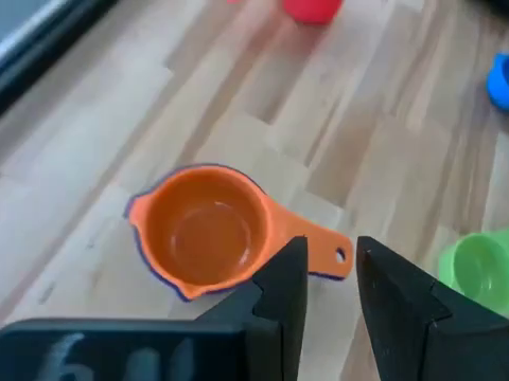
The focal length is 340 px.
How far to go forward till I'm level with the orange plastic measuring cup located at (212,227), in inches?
around 5.6 in

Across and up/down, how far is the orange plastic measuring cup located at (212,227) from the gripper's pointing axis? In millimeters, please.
left 82 mm, down 58 mm

